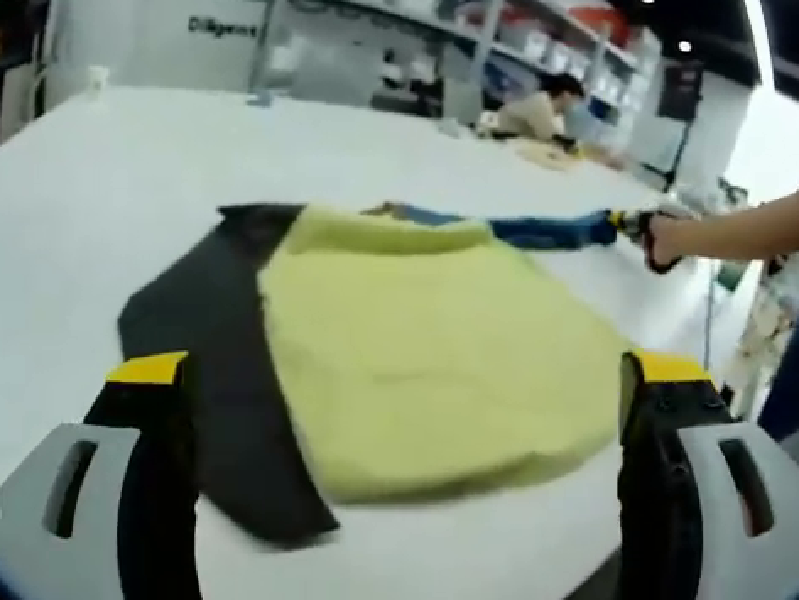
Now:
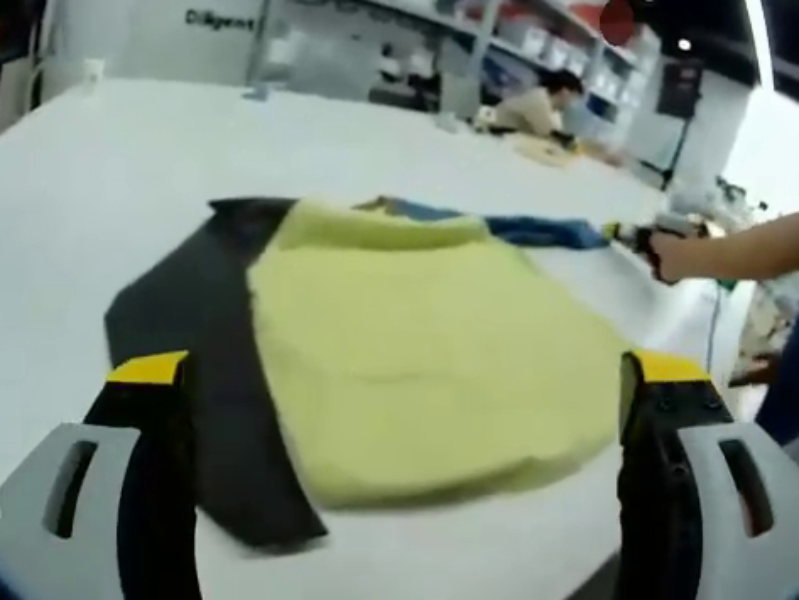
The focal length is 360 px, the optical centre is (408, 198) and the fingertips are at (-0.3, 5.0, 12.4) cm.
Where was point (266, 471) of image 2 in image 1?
[275, 468]
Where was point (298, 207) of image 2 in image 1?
[305, 212]
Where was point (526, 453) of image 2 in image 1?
[529, 449]
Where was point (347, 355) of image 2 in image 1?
[356, 355]
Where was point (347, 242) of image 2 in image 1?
[354, 246]
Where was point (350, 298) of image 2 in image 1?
[359, 300]
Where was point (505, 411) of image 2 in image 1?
[510, 408]
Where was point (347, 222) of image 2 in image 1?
[354, 226]
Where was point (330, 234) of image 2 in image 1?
[337, 238]
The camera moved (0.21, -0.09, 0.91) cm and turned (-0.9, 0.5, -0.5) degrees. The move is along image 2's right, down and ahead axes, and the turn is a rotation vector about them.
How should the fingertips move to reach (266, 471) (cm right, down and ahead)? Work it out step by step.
Match in image 1: (275, 468)
Lens distortion: too large to triangulate
Depth by eye ≈ 14.3 cm
Right of the camera ≈ -7.7 cm
Down from the camera ≈ 14.9 cm
From the fingertips = (right, down, depth) − fingertips = (-7.7, 14.9, 14.3) − (-0.3, 5.0, 12.4) = (-7.4, 9.9, 1.9) cm
Between the fingers? no
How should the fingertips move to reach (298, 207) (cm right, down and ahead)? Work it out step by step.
Match in image 1: (305, 212)
Lens distortion: small
With the camera's turn undone = (305, 212) rotated by (0.9, -0.5, 0.5) degrees = (302, 205)
Parallax in x = 302 − 298 = 4 px, too small to triangulate
Depth by eye ≈ 35.1 cm
Right of the camera ≈ -11.1 cm
Down from the camera ≈ 0.9 cm
From the fingertips = (right, down, depth) − fingertips = (-11.1, 0.9, 35.1) − (-0.3, 5.0, 12.4) = (-10.8, -4.1, 22.7) cm
Between the fingers? no
